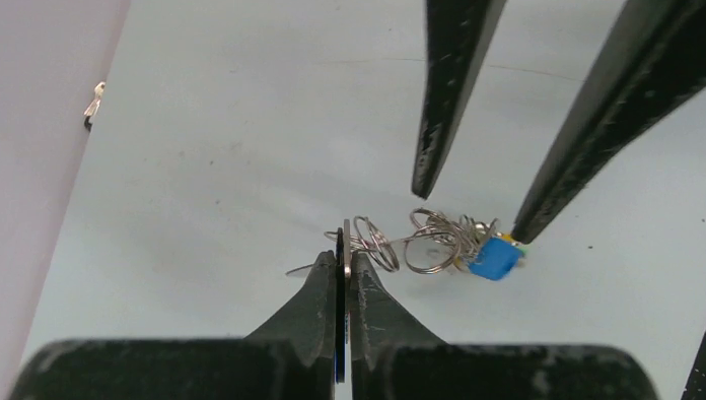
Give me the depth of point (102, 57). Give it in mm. Approx. 605 mm.
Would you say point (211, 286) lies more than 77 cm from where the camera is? No.
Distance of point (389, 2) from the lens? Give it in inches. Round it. Approx. 16 in.
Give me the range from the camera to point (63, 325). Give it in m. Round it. Approx. 0.58 m.
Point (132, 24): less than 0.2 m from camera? No.
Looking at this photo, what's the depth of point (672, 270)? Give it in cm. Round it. Approx. 28 cm.
